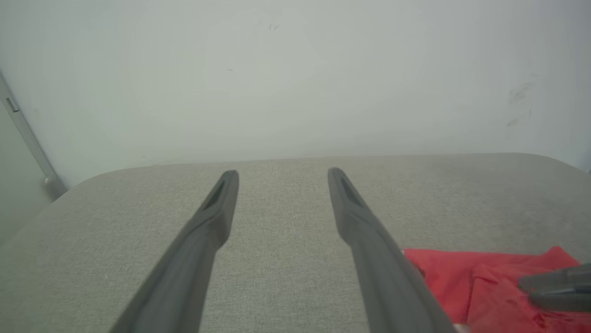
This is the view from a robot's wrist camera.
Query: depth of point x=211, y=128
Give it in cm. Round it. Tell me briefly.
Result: The distance from the camera to point x=211, y=128 is 61 centimetres.
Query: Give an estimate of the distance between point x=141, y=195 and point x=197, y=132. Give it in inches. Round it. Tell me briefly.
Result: The straight-line distance between point x=141, y=195 and point x=197, y=132 is 11 inches.
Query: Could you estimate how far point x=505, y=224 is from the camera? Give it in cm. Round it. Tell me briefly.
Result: Relative to the camera, point x=505, y=224 sits at a depth of 30 centimetres.
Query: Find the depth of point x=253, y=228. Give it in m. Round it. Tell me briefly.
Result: Point x=253, y=228 lies at roughly 0.30 metres from the camera.
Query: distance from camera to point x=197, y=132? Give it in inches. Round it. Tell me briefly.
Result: Along the camera's viewing axis, point x=197, y=132 is 24 inches out.
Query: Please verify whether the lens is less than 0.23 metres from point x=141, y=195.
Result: No
